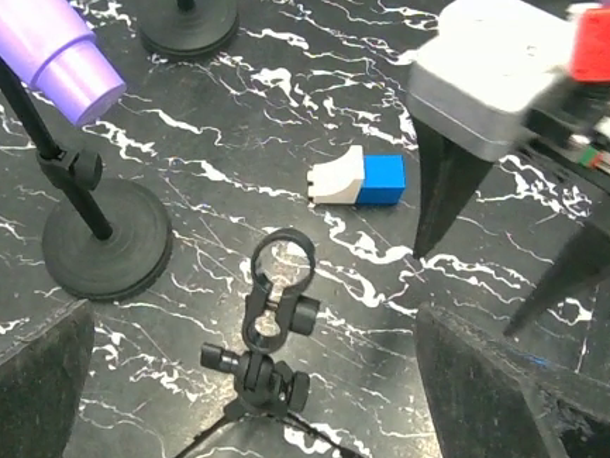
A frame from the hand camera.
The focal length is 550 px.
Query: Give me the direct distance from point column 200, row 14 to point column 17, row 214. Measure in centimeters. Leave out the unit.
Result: 27.6
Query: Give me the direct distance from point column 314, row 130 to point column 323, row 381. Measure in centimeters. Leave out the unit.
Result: 24.1
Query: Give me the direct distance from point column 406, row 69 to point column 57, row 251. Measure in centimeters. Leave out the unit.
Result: 38.7
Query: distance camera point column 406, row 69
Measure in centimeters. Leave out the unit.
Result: 58.4
